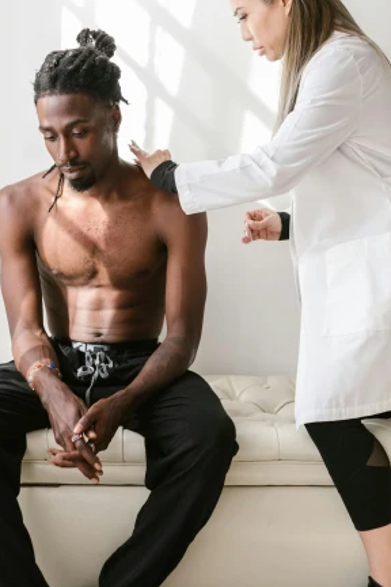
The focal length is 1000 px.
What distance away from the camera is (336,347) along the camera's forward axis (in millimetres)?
2258

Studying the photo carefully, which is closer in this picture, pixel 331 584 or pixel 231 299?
pixel 331 584

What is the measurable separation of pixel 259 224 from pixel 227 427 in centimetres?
54

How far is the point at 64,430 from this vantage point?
7.51 feet

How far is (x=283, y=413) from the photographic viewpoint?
2616 millimetres

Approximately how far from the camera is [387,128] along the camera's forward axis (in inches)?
89.0

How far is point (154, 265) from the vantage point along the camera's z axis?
254cm

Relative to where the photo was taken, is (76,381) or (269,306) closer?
(76,381)

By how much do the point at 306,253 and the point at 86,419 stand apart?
2.06 feet

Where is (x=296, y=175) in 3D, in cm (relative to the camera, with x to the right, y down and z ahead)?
(22, -26, 220)

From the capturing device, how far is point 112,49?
103 inches

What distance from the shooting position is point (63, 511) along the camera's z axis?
2.40m

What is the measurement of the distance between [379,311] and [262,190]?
38cm

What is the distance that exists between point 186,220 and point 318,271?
38 cm

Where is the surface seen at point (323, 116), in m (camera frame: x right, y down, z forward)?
(0.28, -0.39, 2.16)

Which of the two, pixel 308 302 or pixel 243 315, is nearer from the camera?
pixel 308 302

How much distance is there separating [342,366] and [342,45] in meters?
0.72

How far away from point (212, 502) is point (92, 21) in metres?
1.44

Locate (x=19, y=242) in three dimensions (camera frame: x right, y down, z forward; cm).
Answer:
(-44, -13, 254)

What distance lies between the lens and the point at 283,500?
238 cm

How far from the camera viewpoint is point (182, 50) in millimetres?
2911
